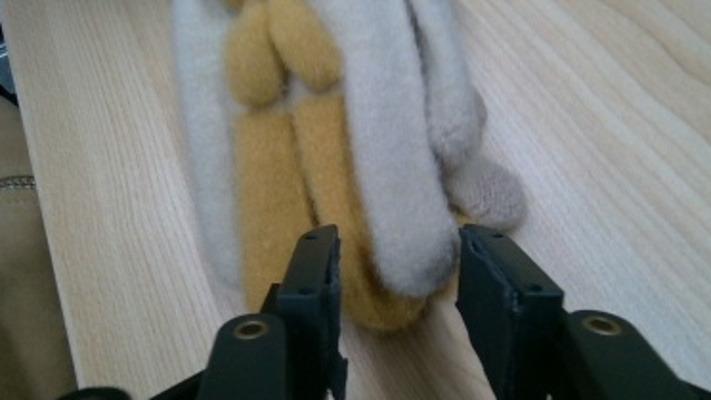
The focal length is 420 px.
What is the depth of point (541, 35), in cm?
15.5
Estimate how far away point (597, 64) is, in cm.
14.8
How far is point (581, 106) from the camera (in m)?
0.14
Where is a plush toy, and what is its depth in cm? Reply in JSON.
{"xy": [329, 96], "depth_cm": 13.3}
